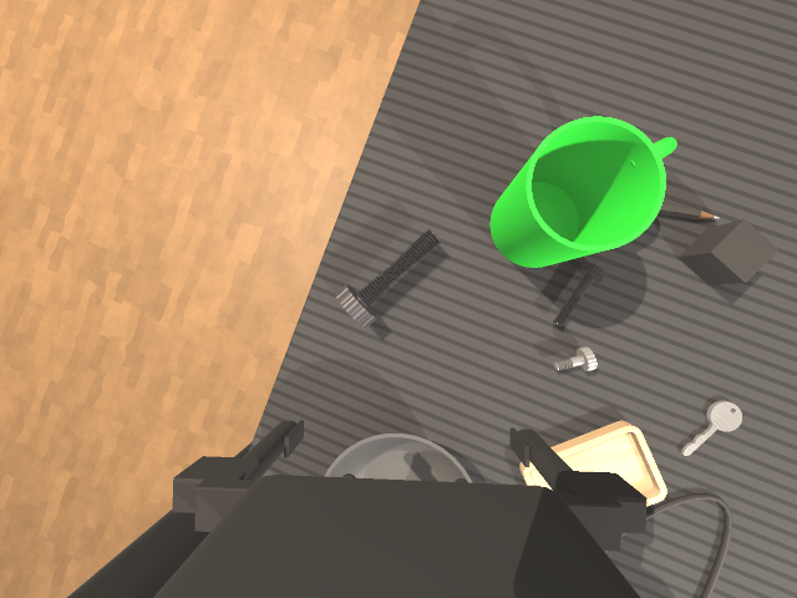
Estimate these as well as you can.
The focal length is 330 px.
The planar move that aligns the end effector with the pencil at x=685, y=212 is 22.6 centimetres right and 13.9 centimetres up.
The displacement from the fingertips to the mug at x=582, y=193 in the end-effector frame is 13.8 centimetres right, 15.1 centimetres up and 9.8 centimetres forward.
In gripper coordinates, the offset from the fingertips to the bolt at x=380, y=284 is 2.2 centimetres left, 8.0 centimetres up and 10.1 centimetres forward.
